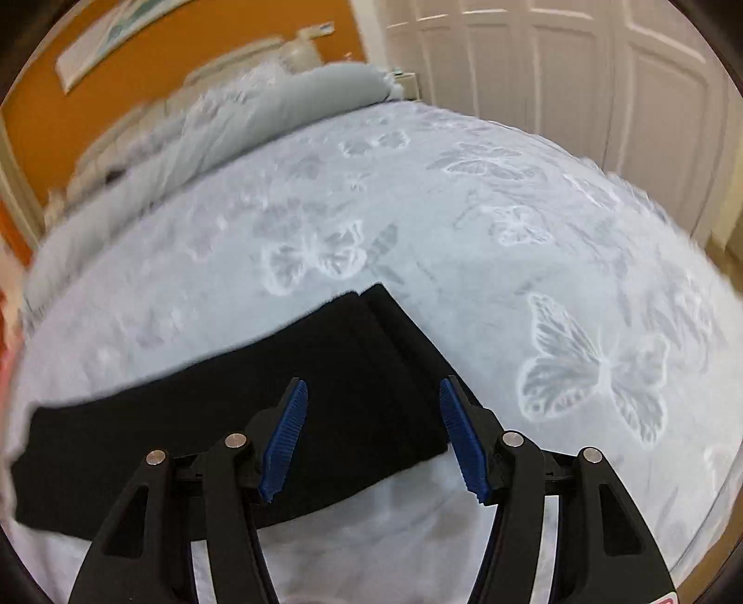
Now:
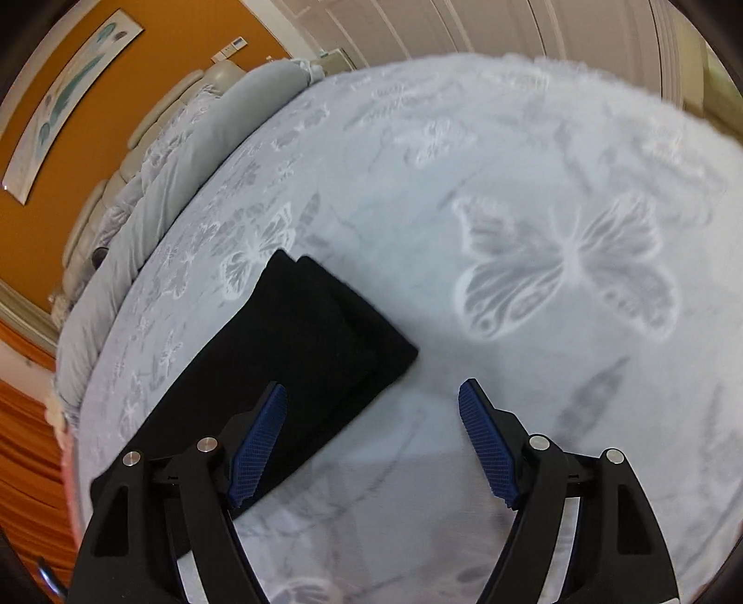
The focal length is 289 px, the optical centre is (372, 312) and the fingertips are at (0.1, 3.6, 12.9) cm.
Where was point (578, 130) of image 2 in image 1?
[633, 264]
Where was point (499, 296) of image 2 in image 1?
[550, 388]
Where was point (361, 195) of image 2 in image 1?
[444, 249]
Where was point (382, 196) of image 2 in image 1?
[465, 260]
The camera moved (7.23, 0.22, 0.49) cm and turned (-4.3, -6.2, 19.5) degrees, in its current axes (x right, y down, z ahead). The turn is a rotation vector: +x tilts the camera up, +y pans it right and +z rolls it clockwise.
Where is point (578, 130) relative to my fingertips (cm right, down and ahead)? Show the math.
In image 1: (633, 264)
Lens distortion: too large to triangulate
Depth by eye ≈ 15.0 cm
Right of the camera ≈ 16.4 cm
Down from the camera ≈ -14.5 cm
Offset = (right, down, depth) - fingertips = (16.4, -14.5, 15.0) - (0.1, 3.6, 12.9) = (16.3, -18.1, 2.1) cm
Would the fingertips close on that exact spot? no
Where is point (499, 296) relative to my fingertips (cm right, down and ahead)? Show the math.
In image 1: (550, 388)
Lens distortion: too large to triangulate
Depth by eye ≈ 13.8 cm
Right of the camera ≈ 6.5 cm
Down from the camera ≈ -0.8 cm
Offset = (right, down, depth) - fingertips = (6.5, -0.8, 13.8) - (0.1, 3.6, 12.9) = (6.4, -4.4, 0.9) cm
Would the fingertips close on that exact spot? no
